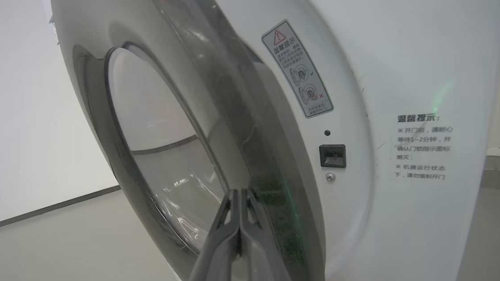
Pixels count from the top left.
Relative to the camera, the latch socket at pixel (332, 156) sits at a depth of 7 inches.
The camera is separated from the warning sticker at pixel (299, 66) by 7 inches.
